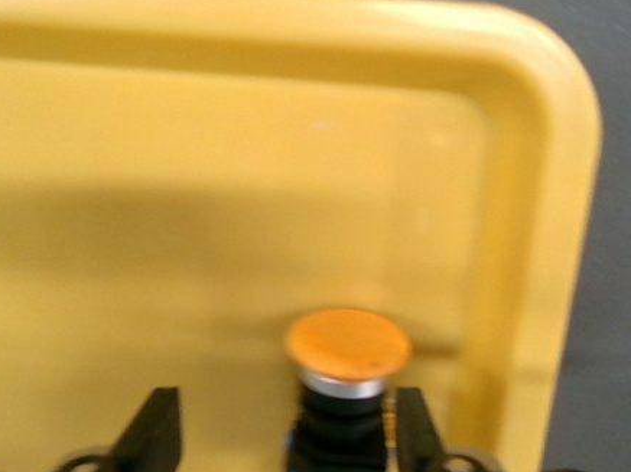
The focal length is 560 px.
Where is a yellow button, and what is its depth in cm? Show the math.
Location: (338, 344)
Edge pixels: (286, 344), (409, 344)
Size in the image = 409 - 286 = 123 px
Physical size: about 3.9 cm
Distance from the camera = focal length * physical size / size in the image = 560 * 3.9 / 123 = 17.8 cm
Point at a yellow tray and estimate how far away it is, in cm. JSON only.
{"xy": [113, 175], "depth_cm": 19.2}
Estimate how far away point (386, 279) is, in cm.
19.8
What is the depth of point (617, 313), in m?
0.20
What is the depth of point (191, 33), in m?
0.16
